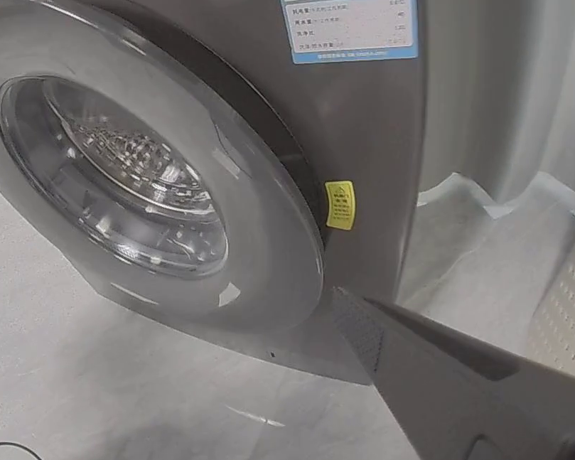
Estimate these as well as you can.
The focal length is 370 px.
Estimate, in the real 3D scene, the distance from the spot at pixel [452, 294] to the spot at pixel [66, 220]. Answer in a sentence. The vector from the spot at pixel [452, 294] to the spot at pixel [66, 220] has a length of 69.1 cm.
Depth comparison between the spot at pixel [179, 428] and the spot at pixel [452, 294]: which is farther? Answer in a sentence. Of the spot at pixel [179, 428] and the spot at pixel [452, 294], the camera is farther from the spot at pixel [452, 294].
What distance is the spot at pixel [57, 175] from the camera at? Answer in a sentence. The depth of the spot at pixel [57, 175] is 44.5 cm.
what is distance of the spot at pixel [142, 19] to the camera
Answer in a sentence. The spot at pixel [142, 19] lies at roughly 19.1 cm from the camera.
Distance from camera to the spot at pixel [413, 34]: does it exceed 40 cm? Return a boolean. False
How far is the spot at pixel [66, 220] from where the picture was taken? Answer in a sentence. From the lens, the spot at pixel [66, 220] is about 46.0 cm away.
